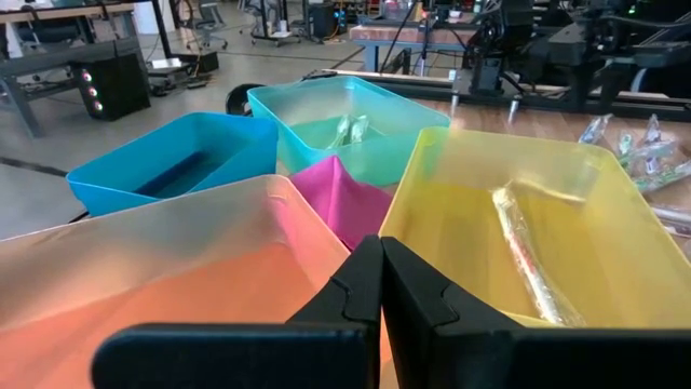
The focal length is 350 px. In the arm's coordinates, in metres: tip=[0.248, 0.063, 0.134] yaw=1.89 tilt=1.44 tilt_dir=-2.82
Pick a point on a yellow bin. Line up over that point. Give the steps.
Yellow bin: at (610, 257)
Where the gripper would land: below the image
Offset right in the image ≈ 0.237 m
Offset up in the image ≈ 0.176 m
Image right, in the arm's axes = (cos(yaw), sin(yaw)) = (cos(1.89), sin(1.89)) = (-0.314, 0.949)
Image up, in the arm's axes = (-sin(yaw), cos(yaw)) = (-0.949, -0.314)
Move = offset right * image right + offset up * image up = 0.237 * (-0.314, 0.949) + 0.176 * (-0.949, -0.314) = (-0.241, 0.170) m
Target = tip + move = (0.248, 0.063) + (-0.241, 0.170) = (0.007, 0.233) m
Distance to move = sqrt((-0.241)^2 + 0.170^2) = 0.295 m
Already lined up (within 0.02 m)? 0.295 >= 0.02, so no
